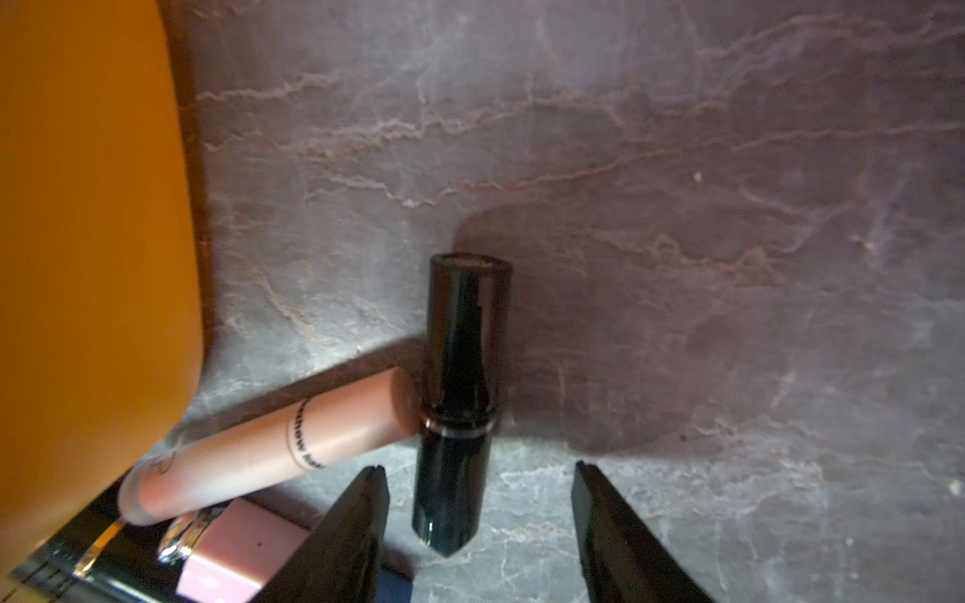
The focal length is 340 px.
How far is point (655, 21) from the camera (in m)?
0.08
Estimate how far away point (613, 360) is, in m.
0.10
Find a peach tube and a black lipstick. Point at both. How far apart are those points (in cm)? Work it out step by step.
Peach tube: at (271, 448), depth ~ 9.3 cm
Black lipstick: at (459, 396), depth ~ 8.3 cm
Gap across the image ~ 5.5 cm
Depth gap = 9.3 - 8.3 = 1.0 cm
Distance = sqrt(gap across the image**2 + depth gap**2) = sqrt(5.5**2 + 1.0**2) = 5.6 cm
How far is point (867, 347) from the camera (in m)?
0.09
